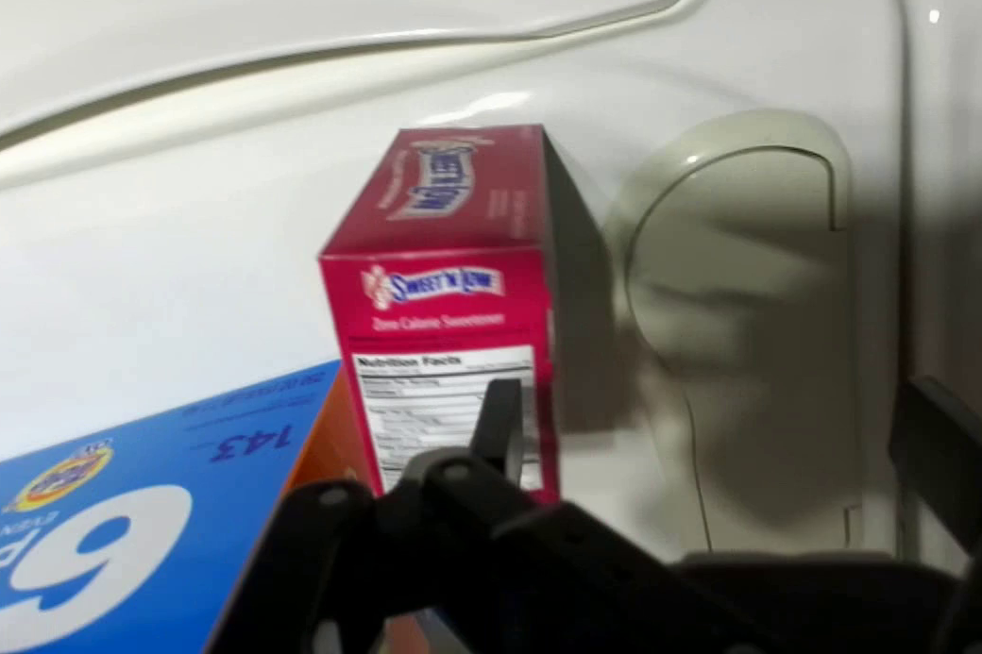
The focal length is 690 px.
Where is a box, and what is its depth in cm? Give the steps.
Position in the image: (434, 254)
Edges: (334, 319), (549, 312)
Apparent span = √((549 - 334)² + (319 - 312)²) = 215 px
Physical span ≈ 6.0 cm
Depth = focal length × physical span / apparent span = 690 × 6.0 / 215 = 19.3 cm
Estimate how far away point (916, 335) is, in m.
0.408
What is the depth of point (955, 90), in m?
0.340
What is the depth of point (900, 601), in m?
0.088
